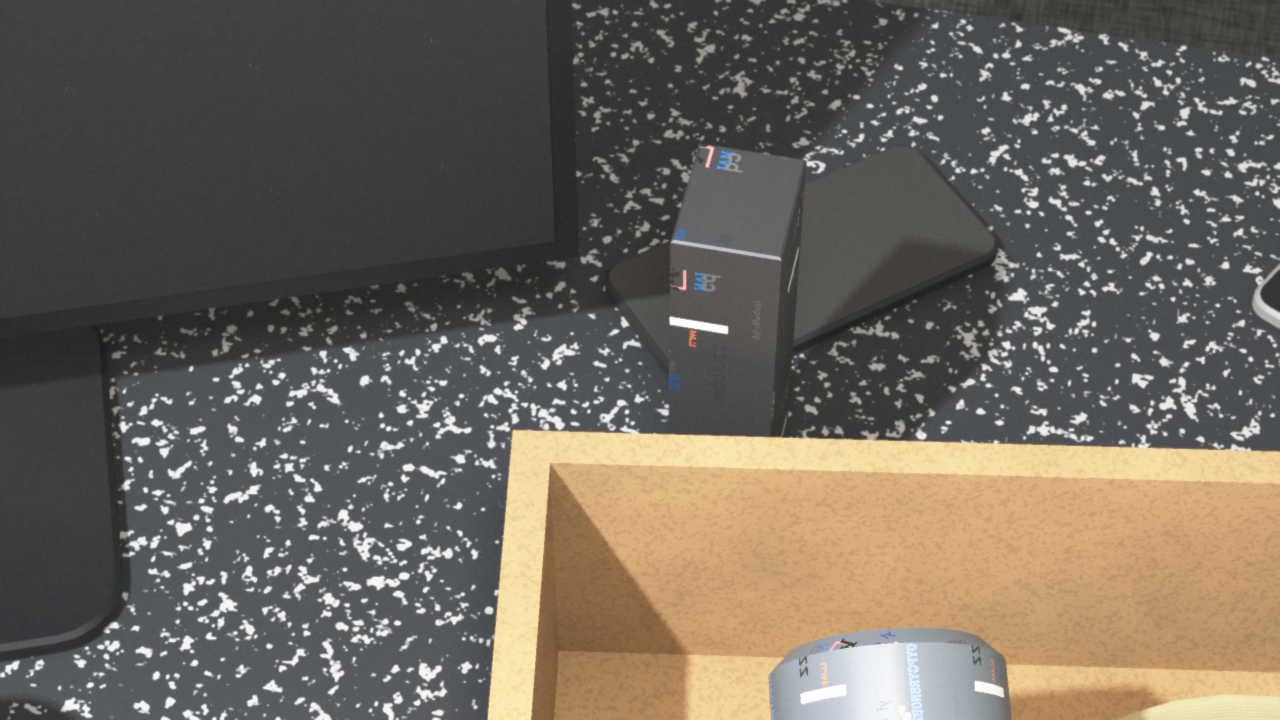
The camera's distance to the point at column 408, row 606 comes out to 38.3 inches.
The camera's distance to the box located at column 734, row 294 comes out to 33.5 inches.
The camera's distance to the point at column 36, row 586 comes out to 38.1 inches.
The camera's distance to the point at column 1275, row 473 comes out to 34.0 inches.
